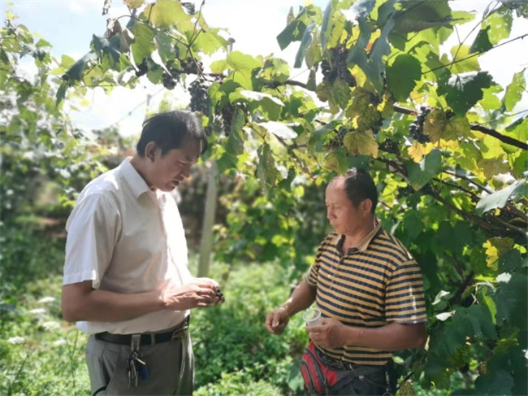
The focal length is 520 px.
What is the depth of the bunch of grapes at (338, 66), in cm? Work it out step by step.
Edges: (331, 48), (354, 86)
True size: about 15.8 cm
Size in the image = sqrt((354 - 331)^2 + (86 - 48)^2) = 44 px
Distance from the camera = focal length * true size / size in the image = 520 * 15.8 / 44 = 186.7 cm
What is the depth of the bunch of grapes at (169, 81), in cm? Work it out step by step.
Edges: (168, 73), (168, 89)
True size: about 6.8 cm
Size in the image = 89 - 73 = 16 px
Distance from the camera = focal length * true size / size in the image = 520 * 6.8 / 16 = 221.0 cm
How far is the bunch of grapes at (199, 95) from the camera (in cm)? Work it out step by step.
Edges: (201, 79), (202, 114)
True size: about 14.4 cm
Size in the image = sqrt((202 - 201)^2 + (114 - 79)^2) = 35 px
Distance from the camera = focal length * true size / size in the image = 520 * 14.4 / 35 = 213.9 cm
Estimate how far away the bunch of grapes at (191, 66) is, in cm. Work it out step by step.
Edges: (180, 65), (202, 65)
True size: about 9.2 cm
Size in the image = 202 - 180 = 22 px
Distance from the camera = focal length * true size / size in the image = 520 * 9.2 / 22 = 217.5 cm
